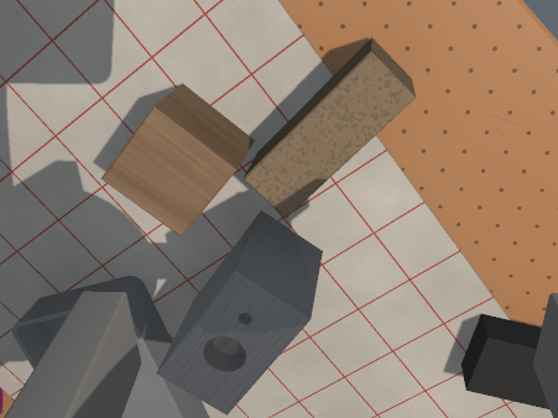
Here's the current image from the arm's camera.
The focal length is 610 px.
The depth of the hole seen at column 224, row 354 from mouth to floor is 0.012 m.
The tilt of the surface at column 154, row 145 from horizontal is 0 degrees.
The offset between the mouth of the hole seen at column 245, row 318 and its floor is 0.005 m.
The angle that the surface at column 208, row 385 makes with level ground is 0 degrees.
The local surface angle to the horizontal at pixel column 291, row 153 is 0 degrees.
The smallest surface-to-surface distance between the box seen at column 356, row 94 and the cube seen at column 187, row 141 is 0.005 m.
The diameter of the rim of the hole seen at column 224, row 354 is 0.019 m.
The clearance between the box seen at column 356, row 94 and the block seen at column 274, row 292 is 0.021 m.
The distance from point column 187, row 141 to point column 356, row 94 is 0.072 m.
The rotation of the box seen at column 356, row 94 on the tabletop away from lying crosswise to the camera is 48 degrees.
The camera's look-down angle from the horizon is 64 degrees.
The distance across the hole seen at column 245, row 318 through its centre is 0.006 m.
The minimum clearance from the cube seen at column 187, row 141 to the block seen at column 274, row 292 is 0.025 m.
